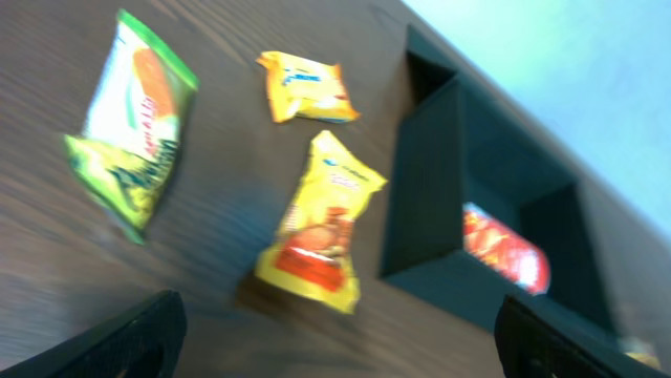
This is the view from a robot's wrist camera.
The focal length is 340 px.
What's the depth of the small yellow packet located at (x=304, y=83) in this frame? A rough figure will do. Answer in a sentence.
It's about 273 mm away.
Is the green packet located at (x=122, y=152) rightward of where the gripper currently is?
no
Along the line the hand is pointing, how far ahead of the fingertips does the green packet located at (x=122, y=152) lie? A rough figure will do. Answer in a sentence.
That'd be 85 mm.
how to center the jaws on the small yellow packet located at (x=304, y=83)? left or right, up or down, how much
A rough figure will do. Reply in plain English.
27 mm left and 28 mm up to line up with the small yellow packet located at (x=304, y=83).
